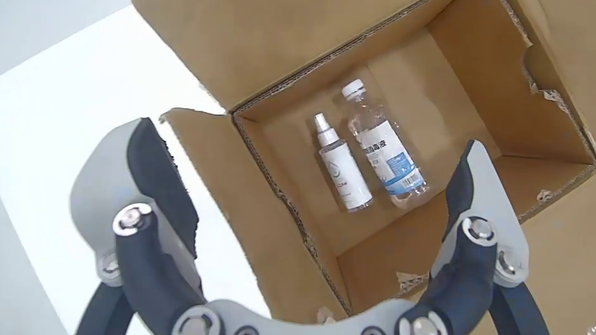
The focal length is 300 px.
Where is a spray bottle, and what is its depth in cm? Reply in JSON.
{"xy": [342, 164], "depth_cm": 40.5}
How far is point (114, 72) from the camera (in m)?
0.427
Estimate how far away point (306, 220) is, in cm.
35.1
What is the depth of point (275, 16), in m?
0.232
